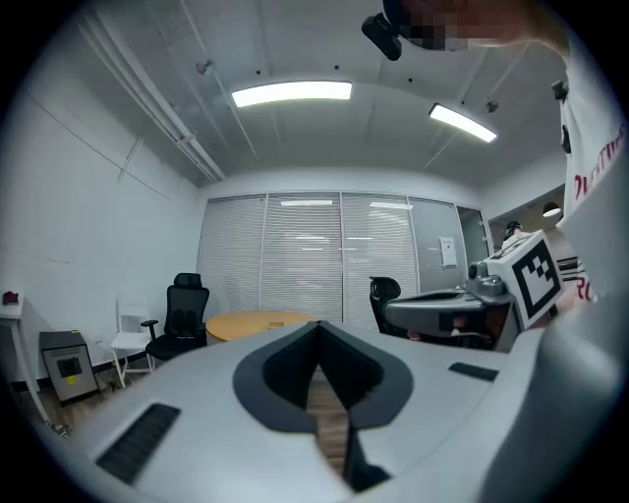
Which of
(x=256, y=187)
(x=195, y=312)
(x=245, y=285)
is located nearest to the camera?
(x=195, y=312)

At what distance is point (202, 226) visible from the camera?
191.3cm

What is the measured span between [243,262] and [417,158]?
3.451 m

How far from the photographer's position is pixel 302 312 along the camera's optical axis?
1.725 m

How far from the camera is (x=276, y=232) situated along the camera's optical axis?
190.4 cm

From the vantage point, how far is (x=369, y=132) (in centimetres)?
207.7

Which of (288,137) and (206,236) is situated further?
(288,137)

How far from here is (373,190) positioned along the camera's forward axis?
6.635 ft

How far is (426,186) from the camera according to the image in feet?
6.806

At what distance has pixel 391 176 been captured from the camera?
81.99 inches

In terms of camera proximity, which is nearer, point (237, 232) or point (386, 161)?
point (237, 232)

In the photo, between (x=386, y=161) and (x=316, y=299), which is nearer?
(x=316, y=299)

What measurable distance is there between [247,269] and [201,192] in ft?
5.158

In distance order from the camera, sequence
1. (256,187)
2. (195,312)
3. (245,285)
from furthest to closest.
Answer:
1. (256,187)
2. (245,285)
3. (195,312)

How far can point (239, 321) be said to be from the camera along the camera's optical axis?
3.651 feet

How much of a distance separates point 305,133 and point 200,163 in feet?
5.621

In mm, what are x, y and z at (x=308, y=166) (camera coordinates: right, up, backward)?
(-107, 1300, -2081)

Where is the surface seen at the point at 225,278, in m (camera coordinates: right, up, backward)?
(-1.197, -0.363, -1.792)

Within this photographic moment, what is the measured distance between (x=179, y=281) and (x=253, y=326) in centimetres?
106.0

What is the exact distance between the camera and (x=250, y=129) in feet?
6.266

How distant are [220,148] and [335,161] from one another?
6.620 ft

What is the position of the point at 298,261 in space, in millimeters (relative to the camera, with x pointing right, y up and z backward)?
(-210, -130, -1837)

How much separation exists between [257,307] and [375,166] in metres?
2.723
